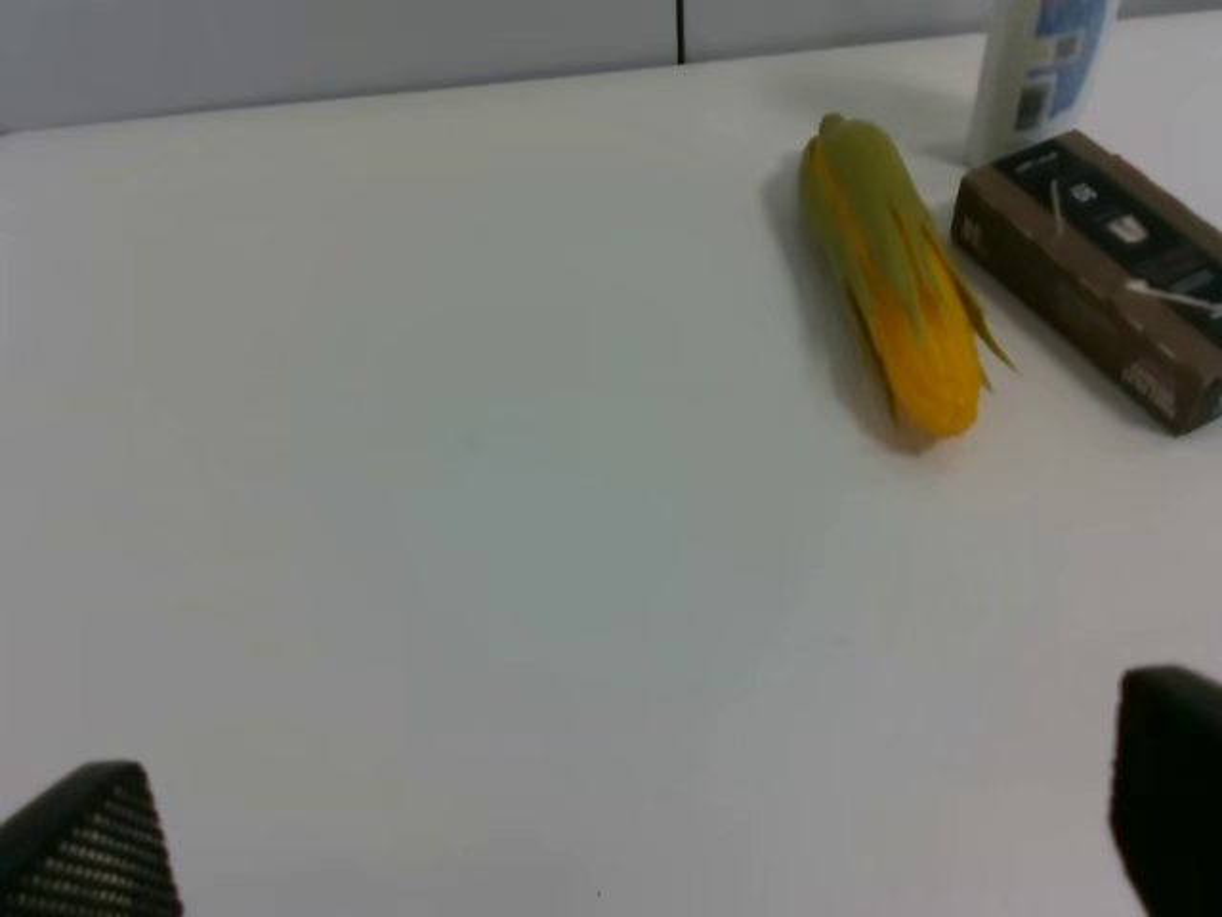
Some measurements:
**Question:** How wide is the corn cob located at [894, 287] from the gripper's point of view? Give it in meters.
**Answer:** 0.047 m.

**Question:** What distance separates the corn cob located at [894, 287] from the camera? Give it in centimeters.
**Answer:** 50.9 cm.

